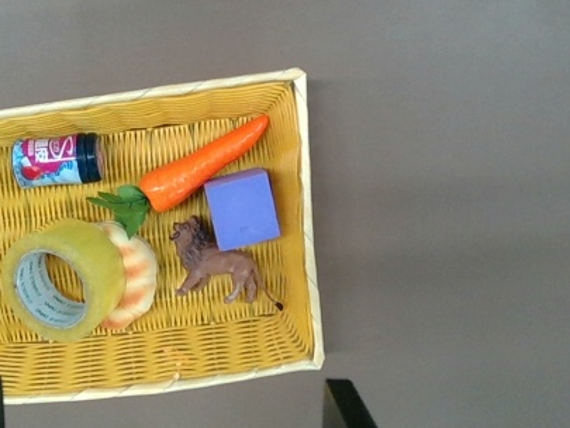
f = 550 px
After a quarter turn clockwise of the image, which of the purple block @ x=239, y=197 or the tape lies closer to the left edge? The tape
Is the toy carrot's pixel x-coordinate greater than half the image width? No
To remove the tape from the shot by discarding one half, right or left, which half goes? Left
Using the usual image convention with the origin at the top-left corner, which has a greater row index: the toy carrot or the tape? The tape
